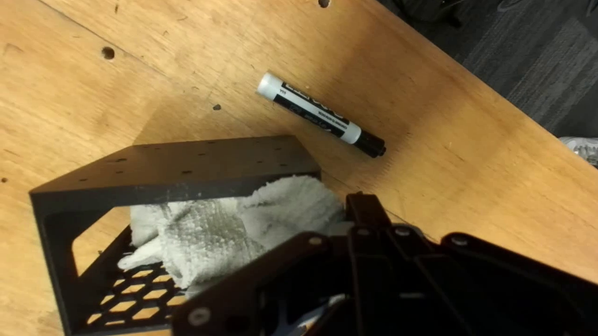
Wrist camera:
Relative to the camera, the point at x=18, y=209 sits at a depth of 0.284 metres.
The point at x=356, y=231 lies at roughly 0.127 metres from the camera.
Along the camera's viewing axis, the white towel at x=233, y=229 is 0.197 metres out.
The photo places the black holder at x=224, y=163 at a depth of 0.200 metres.
The distance separating the point at x=479, y=139 and the black holder at x=224, y=163 is roughly 0.241 metres.
